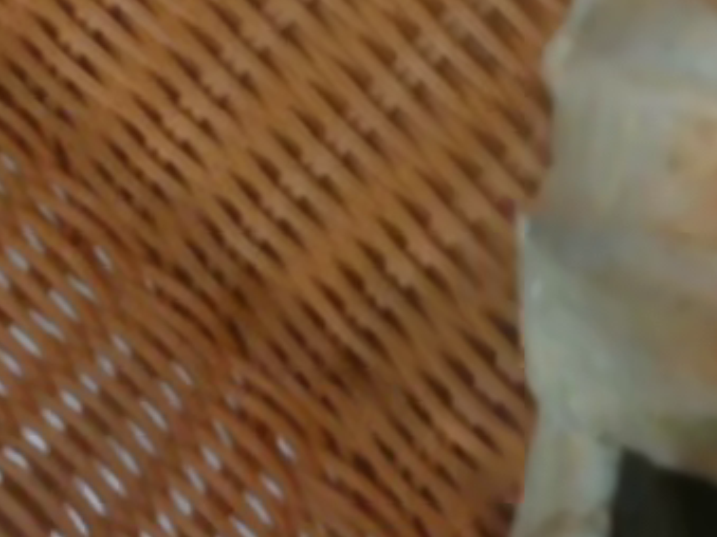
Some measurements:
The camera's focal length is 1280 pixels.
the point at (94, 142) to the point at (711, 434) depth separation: 102mm
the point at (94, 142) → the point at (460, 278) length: 67mm
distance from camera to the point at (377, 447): 225mm
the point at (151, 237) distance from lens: 224mm
